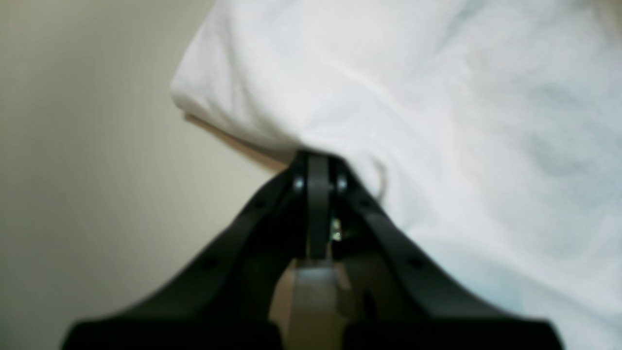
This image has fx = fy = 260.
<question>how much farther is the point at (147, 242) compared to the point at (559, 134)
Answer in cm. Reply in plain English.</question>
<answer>Around 3.1 cm, I think.</answer>
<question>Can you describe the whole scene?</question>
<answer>A black gripper reaches up from the bottom of the view toward a crumpled piece of white fabric. The fabric lies across the upper and right parts of the view, on a plain greyish-beige surface.</answer>
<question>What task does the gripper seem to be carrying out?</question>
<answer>It seems to be handling a piece of cloth, perhaps to move or fold it.</answer>
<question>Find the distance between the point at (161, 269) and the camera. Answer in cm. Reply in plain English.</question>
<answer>Its depth is about 15.4 cm.</answer>
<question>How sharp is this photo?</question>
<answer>It is rather soft and blurry, with little fine detail visible.</answer>
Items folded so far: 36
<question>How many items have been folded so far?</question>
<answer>So far, 36 items have been folded.</answer>
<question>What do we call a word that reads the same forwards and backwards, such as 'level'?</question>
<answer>Such a word is called a palindrome.</answer>
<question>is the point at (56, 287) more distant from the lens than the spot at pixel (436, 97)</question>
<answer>Yes</answer>
